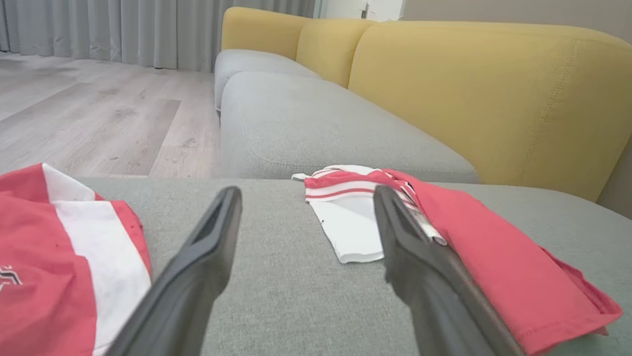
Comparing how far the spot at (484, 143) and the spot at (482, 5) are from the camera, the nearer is the spot at (484, 143).
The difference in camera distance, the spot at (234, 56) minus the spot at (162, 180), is 1.684 m.
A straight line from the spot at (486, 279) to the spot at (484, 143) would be 0.637 m long.
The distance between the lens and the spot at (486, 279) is 0.281 m.
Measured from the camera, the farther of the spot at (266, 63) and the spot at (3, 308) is the spot at (266, 63).
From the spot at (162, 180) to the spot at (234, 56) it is 1.883 m.
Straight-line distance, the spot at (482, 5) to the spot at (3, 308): 1.557 m.
